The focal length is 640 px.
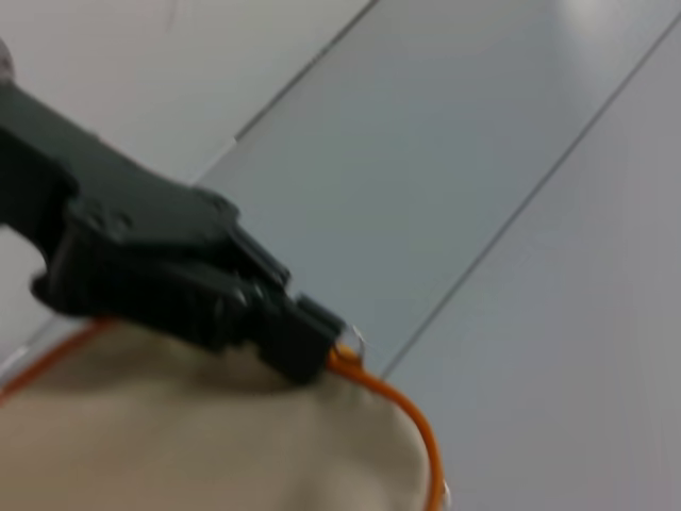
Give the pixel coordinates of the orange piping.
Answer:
(409, 404)

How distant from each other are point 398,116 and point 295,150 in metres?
0.133

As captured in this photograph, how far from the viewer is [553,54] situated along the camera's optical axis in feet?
2.411

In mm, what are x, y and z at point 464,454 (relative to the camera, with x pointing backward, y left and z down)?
(-563, -101, 171)

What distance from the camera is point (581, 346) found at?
1.906ft

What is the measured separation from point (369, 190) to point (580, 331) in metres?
0.272

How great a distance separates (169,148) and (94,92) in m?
0.118

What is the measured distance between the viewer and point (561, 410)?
560 millimetres

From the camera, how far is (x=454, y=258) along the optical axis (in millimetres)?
640

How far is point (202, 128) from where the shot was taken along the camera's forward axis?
2.785ft

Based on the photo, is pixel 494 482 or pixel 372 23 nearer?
pixel 494 482

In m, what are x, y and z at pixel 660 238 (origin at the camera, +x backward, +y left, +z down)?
(-0.606, -0.291, -0.017)

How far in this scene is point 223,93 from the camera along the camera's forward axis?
842 mm

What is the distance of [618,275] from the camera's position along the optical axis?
603 mm

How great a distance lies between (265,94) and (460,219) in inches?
14.26

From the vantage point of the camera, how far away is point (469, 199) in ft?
2.206

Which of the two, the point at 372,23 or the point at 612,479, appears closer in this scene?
the point at 612,479
